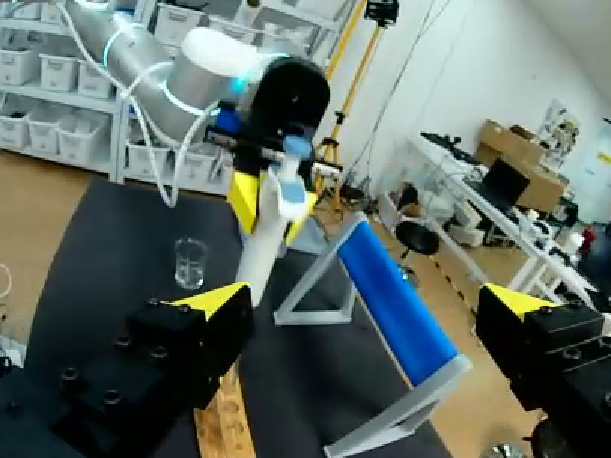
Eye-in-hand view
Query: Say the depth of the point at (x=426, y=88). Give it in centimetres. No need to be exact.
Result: Its depth is about 255 centimetres.
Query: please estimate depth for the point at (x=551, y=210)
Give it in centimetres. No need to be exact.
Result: The point at (x=551, y=210) sits about 287 centimetres away.
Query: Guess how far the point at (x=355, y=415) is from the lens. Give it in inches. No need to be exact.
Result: The point at (x=355, y=415) sits about 19 inches away.
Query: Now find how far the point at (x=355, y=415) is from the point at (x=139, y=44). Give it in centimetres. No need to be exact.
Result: They're about 71 centimetres apart.
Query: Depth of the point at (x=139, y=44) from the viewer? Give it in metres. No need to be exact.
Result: Estimated at 0.40 metres.
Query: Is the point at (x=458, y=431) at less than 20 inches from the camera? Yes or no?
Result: No
